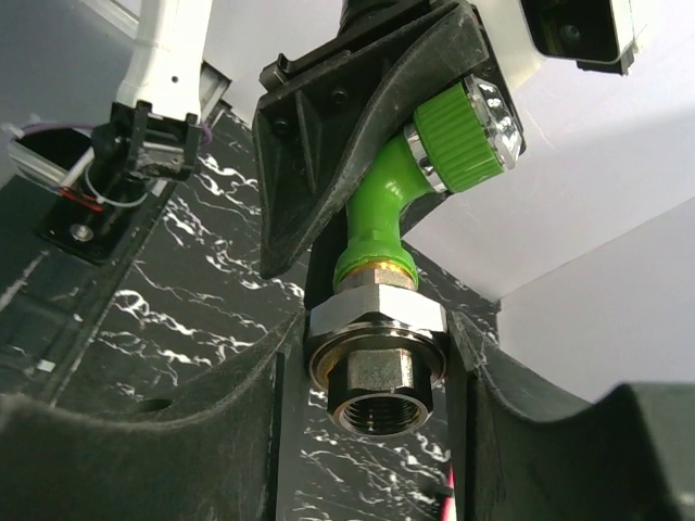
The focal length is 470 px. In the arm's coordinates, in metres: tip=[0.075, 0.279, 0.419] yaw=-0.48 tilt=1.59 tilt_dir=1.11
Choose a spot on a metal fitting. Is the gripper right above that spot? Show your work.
Metal fitting: at (378, 326)
Going straight down, the gripper lands at: (378, 321)
Error right in the picture ≈ -0.017 m
Error up in the picture ≈ -0.020 m
Picture right, in the arm's axes = (cos(yaw), sin(yaw)) = (cos(-0.48), sin(-0.48)) = (0.887, -0.462)
Picture up, in the arm's axes = (-sin(yaw), cos(yaw)) = (0.462, 0.887)
Move = error right * picture right + error up * picture up = -0.017 * (0.887, -0.462) + (-0.020) * (0.462, 0.887) = (-0.024, -0.010) m
Goal = tip + move = (0.075, 0.279) + (-0.024, -0.010) = (0.051, 0.269) m
Distance to move = sqrt((-0.024)^2 + (-0.010)^2) = 0.026 m
Lined up (within 0.02 m)? 0.026 >= 0.02, so no
